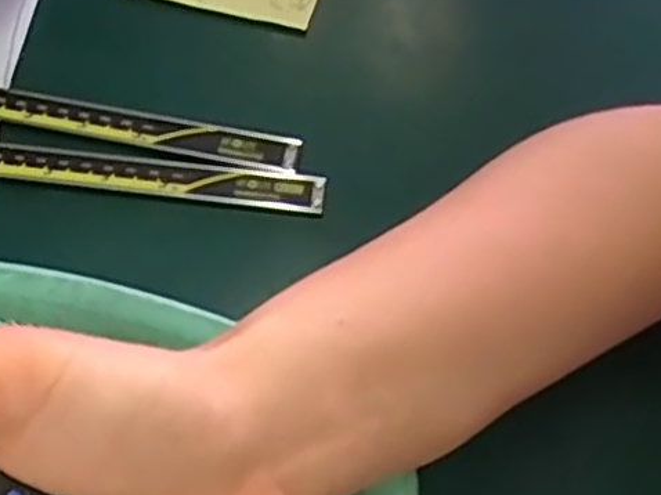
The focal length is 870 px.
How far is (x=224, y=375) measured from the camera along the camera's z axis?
194 millimetres

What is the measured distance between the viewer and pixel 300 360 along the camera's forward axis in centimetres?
20.5

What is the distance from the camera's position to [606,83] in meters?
0.47

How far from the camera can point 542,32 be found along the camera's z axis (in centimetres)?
45.7

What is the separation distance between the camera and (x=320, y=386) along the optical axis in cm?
20.6

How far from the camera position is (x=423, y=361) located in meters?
0.23

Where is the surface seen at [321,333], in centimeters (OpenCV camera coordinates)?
(-0.3, 2.1, 21.2)

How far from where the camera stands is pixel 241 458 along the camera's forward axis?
7.58 inches

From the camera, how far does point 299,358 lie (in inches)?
8.08

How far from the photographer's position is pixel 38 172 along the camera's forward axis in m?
0.36

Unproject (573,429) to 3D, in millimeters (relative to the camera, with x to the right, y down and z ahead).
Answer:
(86, 66, 339)
